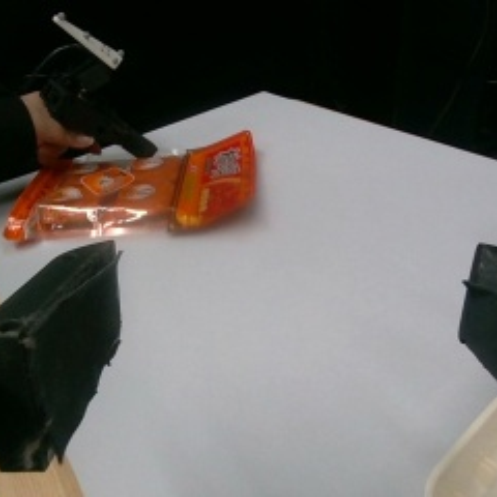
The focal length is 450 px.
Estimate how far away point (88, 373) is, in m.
0.080
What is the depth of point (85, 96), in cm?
48.8
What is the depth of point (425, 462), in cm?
24.0
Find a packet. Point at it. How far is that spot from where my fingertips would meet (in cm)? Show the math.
Where the fingertips would meet: pixel (281, 274), depth ≈ 11.2 cm
Packet: pixel (90, 197), depth ≈ 48.9 cm
Ahead = object depth − fingertip depth = 48.9 − 11.2 = 37.7 cm
Right of the fingertips ≈ -17.7 cm
Down from the fingertips ≈ -6.1 cm
Total distance = √(ahead² + right² + down²) = √(37.7² + (-17.7)² + (-6.1)²) = 42.1 cm
